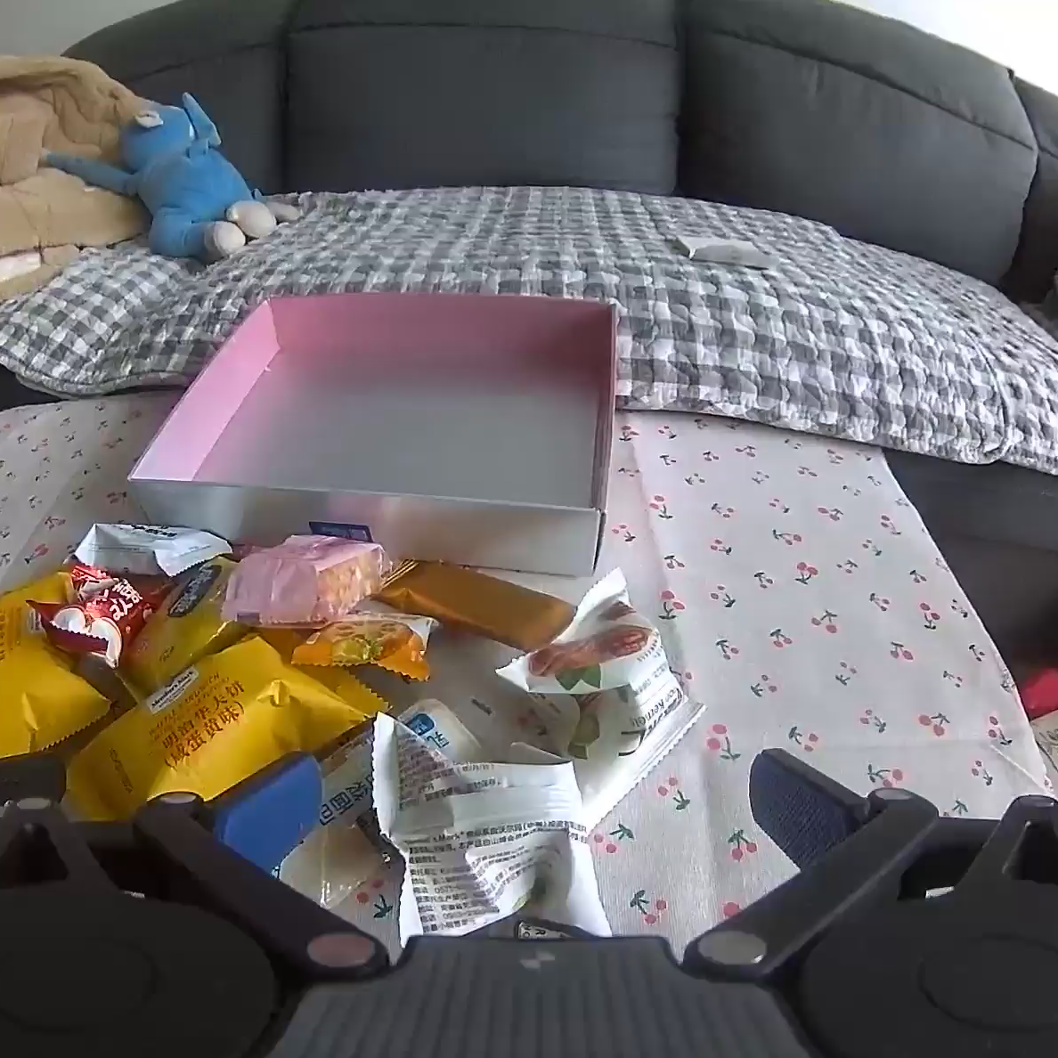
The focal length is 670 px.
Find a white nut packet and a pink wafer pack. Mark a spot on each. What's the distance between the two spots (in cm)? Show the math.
White nut packet: at (488, 842), depth ≈ 18.0 cm
Pink wafer pack: at (305, 581), depth ≈ 23.3 cm
Difference in the image plane ≈ 10.4 cm
Depth difference = 23.3 − 18.0 = 5.3 cm
Straight-line distance = √(difference in the image plane² + depth difference²) = √(10.4² + 5.3²) = 11.7 cm
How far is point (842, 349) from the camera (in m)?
0.443
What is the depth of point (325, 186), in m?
0.776
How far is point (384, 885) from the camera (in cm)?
21.3
